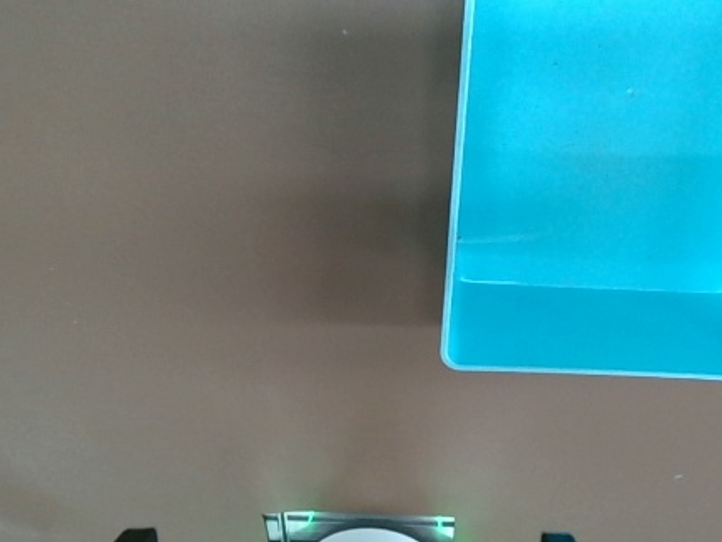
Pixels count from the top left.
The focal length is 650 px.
**For the log: distance between the surface at <172, 522> and the turquoise bin located at <619, 353>? Report lengths in millimeters. Digits only.**
496

